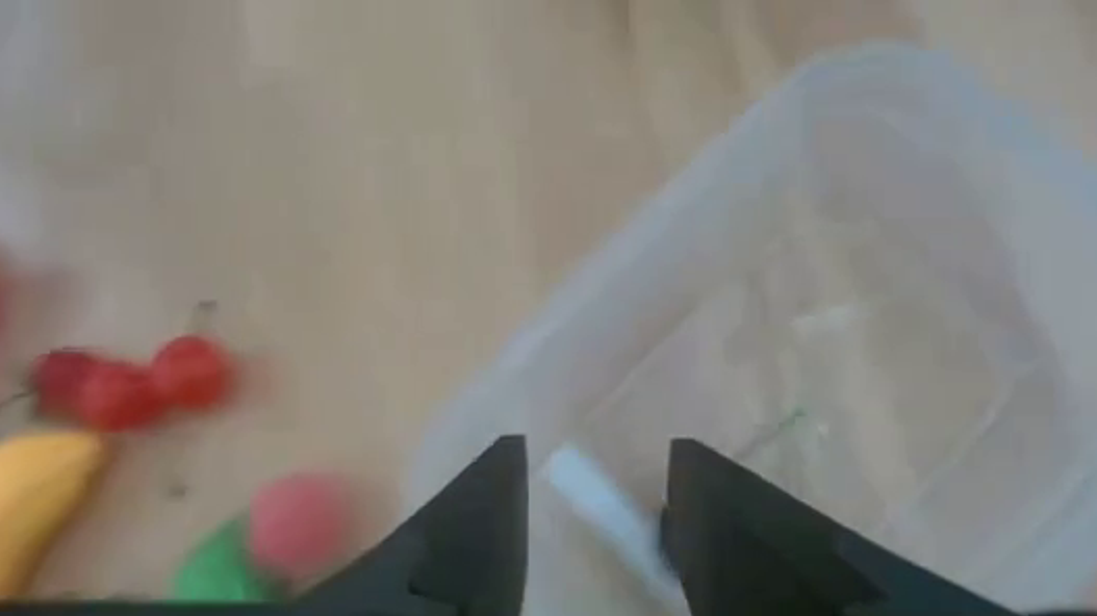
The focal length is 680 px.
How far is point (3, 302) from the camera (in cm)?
26.2
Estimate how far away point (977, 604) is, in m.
0.060
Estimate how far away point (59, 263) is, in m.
0.262
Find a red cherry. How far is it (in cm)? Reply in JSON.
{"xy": [192, 363], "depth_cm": 22.2}
